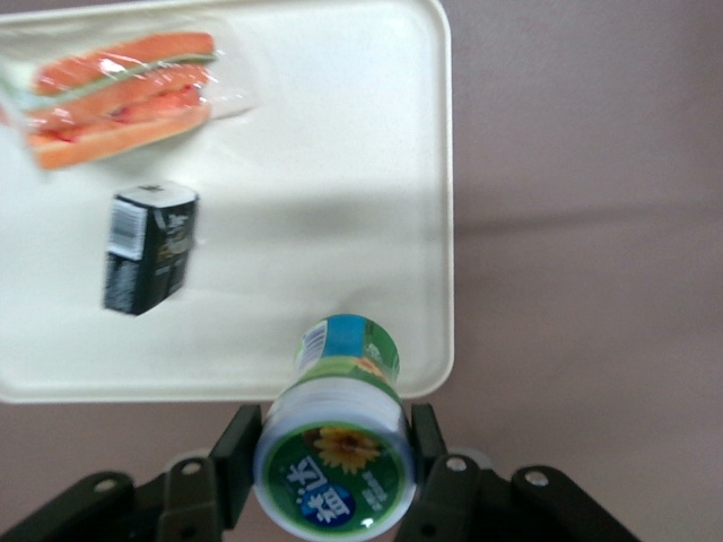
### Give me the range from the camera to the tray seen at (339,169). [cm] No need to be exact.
approx. 28 cm

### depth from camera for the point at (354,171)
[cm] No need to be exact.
approx. 28 cm

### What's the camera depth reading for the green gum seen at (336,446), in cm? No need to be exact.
approx. 14 cm

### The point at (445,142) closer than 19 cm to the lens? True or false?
false

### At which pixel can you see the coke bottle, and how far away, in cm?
no coke bottle visible

